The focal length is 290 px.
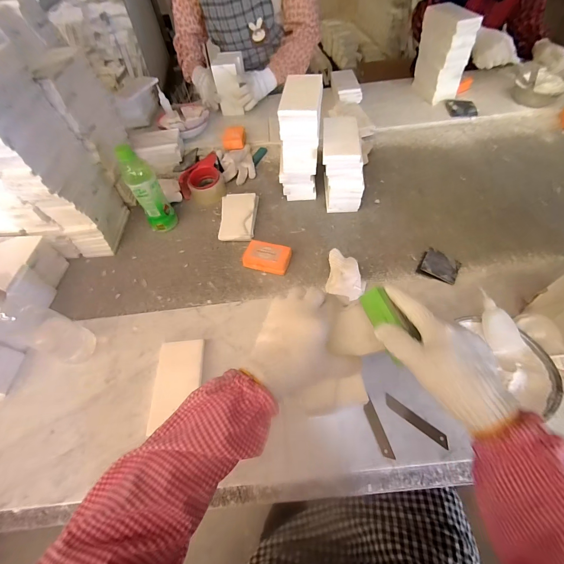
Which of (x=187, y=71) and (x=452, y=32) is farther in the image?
(x=187, y=71)

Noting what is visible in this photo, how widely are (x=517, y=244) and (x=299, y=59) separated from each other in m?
0.909

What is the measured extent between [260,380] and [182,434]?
8.4 centimetres

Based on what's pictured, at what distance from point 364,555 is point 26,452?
1.821ft

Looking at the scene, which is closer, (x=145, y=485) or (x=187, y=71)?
(x=145, y=485)

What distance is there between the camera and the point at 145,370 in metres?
0.519

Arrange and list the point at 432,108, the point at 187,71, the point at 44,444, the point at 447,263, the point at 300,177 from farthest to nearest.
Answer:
the point at 187,71
the point at 432,108
the point at 300,177
the point at 447,263
the point at 44,444

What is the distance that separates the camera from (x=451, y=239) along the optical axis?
2.099ft

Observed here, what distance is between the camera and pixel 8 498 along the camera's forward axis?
1.407 feet

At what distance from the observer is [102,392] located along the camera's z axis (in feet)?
1.634

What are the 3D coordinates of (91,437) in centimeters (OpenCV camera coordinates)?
(-30.9, 25.2, 46.4)

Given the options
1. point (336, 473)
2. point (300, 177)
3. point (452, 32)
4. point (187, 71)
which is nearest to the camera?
point (336, 473)

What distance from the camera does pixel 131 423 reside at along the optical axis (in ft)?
1.538

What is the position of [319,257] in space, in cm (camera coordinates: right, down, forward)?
(8.3, -5.5, 63.4)

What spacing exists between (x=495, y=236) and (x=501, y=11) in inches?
44.03

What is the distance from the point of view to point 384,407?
1.464 ft

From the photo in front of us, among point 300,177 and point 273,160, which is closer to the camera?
point 300,177

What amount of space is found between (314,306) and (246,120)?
91.2 centimetres

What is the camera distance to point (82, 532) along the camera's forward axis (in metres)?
0.209

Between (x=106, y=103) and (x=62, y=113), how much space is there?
166mm

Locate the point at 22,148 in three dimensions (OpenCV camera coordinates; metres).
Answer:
(-0.455, -0.235, 0.501)

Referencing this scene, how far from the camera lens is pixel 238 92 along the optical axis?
3.138 feet

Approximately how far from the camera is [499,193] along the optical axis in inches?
28.20
